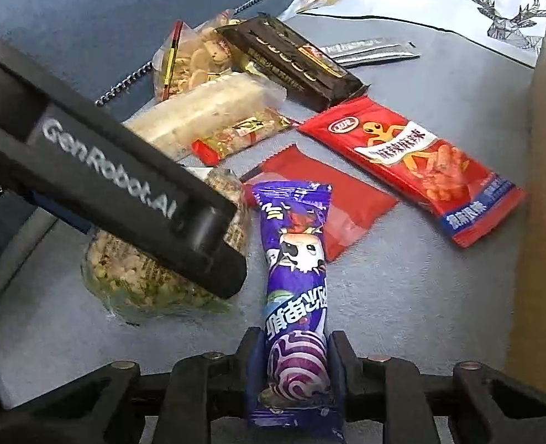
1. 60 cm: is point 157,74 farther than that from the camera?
No.
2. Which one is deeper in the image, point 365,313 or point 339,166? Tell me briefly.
Point 339,166 is further.
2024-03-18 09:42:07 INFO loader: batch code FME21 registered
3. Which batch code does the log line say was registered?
FME21
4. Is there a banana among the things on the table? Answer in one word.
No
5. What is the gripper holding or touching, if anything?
A purple candy packet
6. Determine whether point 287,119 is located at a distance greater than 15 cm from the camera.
Yes.
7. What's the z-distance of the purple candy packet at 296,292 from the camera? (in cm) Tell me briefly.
Its depth is about 14.3 cm.
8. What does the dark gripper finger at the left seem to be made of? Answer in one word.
Plastic
